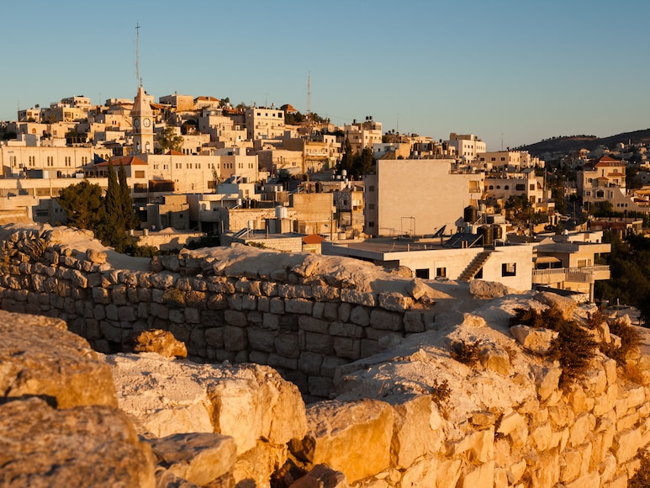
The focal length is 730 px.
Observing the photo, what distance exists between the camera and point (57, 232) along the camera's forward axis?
11.2 m

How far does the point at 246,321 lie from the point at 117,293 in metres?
2.11

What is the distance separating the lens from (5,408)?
2.69 metres

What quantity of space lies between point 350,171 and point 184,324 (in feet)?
214

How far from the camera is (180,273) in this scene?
9.95 m

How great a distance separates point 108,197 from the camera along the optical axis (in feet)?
147

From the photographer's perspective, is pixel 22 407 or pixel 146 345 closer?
pixel 22 407

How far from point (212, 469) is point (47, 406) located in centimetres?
100

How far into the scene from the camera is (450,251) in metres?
22.1

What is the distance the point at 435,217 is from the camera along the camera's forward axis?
144 feet

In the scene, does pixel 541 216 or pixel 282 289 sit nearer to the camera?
pixel 282 289

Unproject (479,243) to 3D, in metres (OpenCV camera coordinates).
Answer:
(5.10, -0.01, 24.05)

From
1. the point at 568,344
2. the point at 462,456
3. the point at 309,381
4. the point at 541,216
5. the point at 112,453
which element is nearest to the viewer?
the point at 112,453

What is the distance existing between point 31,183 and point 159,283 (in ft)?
141

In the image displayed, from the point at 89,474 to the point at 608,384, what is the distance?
237 inches

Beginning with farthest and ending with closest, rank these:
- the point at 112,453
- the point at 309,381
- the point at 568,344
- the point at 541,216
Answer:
the point at 541,216 > the point at 309,381 > the point at 568,344 > the point at 112,453

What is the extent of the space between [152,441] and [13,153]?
65866 millimetres

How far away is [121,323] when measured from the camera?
33.4 ft

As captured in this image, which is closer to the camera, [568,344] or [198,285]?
[568,344]

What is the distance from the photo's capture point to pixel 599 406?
7058 mm

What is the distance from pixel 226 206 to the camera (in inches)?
1853

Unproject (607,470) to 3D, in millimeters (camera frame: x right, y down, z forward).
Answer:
(2761, 2216, 7155)

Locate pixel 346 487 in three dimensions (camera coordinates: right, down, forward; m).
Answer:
(0.13, 1.43, 4.26)
